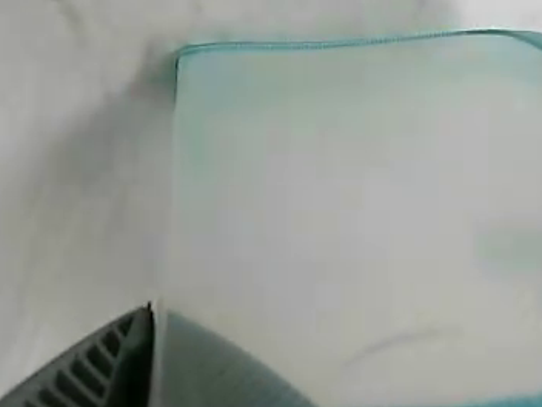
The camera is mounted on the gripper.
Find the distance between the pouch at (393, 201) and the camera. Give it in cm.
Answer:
27.4 centimetres
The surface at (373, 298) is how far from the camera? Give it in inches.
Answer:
10.9 inches
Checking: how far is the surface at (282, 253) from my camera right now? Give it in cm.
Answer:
27.1 centimetres
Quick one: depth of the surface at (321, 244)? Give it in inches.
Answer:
10.7 inches
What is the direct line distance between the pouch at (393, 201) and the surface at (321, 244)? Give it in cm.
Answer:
3.2 centimetres
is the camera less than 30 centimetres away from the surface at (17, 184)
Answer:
yes
